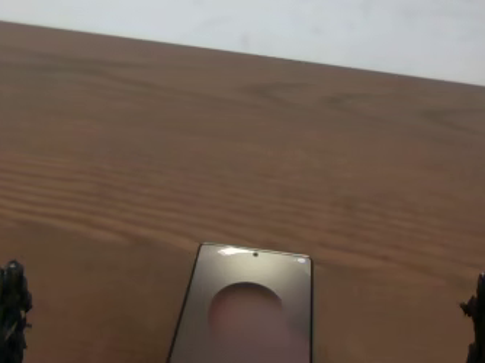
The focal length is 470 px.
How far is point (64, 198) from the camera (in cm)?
35.1
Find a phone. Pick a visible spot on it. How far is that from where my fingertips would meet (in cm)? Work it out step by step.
Where the fingertips would meet: pixel (257, 298), depth ≈ 9.5 cm
Phone: pixel (244, 331), depth ≈ 27.4 cm
Ahead = object depth - fingertip depth = 27.4 - 9.5 = 17.9 cm
Right of the fingertips ≈ -0.9 cm
Down from the fingertips ≈ 8.3 cm
Straight-line distance = √(ahead² + right² + down²) = √(17.9² + (-0.9)² + 8.3²) = 19.8 cm
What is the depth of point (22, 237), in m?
0.314
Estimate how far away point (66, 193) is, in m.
0.354
